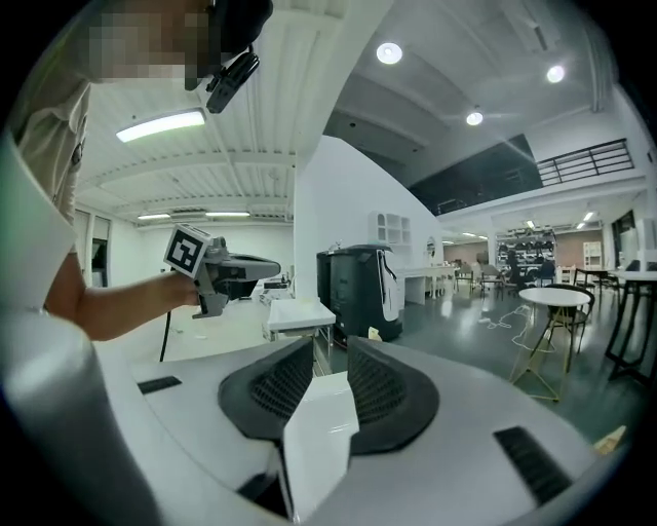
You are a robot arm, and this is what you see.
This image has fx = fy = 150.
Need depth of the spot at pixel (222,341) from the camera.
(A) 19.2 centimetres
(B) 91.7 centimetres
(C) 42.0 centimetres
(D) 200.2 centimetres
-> D
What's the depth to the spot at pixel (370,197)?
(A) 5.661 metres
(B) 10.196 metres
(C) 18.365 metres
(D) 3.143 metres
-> D
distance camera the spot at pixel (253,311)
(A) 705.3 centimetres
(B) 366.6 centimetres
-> B
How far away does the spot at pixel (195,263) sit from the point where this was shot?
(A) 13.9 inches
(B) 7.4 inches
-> B
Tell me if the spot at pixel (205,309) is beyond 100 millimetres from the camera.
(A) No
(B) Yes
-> B
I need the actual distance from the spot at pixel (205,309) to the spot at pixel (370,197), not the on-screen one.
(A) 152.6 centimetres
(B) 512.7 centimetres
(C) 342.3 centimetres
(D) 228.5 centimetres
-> C
